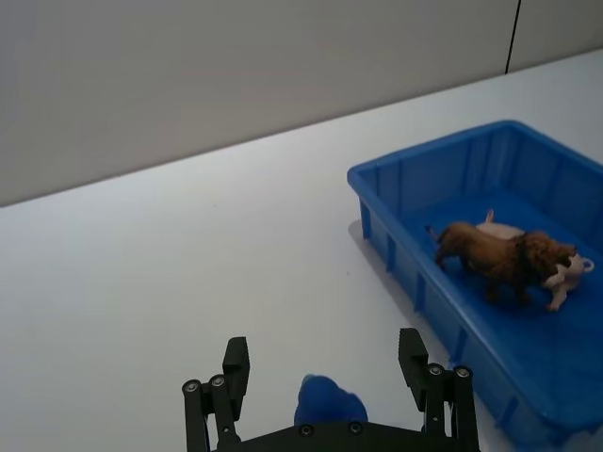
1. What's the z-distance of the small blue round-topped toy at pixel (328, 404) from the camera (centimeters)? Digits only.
20.0
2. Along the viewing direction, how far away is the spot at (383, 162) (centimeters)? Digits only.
33.1
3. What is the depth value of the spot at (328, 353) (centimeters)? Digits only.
27.4
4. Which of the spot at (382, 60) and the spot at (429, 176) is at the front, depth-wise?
spot at (429, 176)
